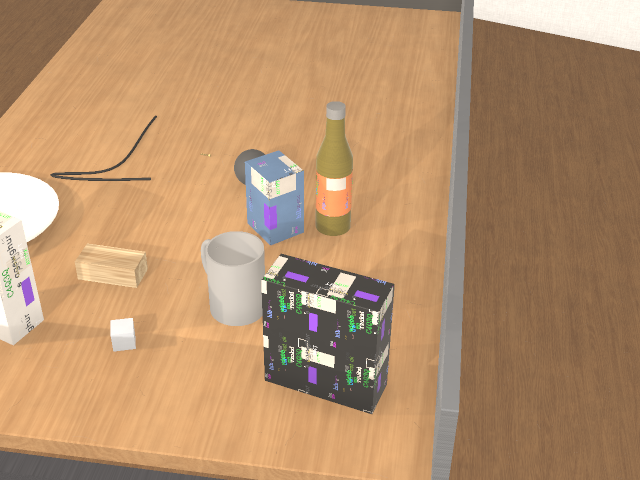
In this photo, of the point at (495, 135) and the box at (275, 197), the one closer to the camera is the box at (275, 197).
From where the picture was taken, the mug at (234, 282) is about 1.32 m away.
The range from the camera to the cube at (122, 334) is 1.31 m.
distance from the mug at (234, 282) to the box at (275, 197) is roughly 0.21 m
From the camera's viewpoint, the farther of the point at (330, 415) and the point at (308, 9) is the point at (308, 9).
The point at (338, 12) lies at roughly 2.30 m from the camera.
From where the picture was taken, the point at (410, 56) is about 2.11 m away.
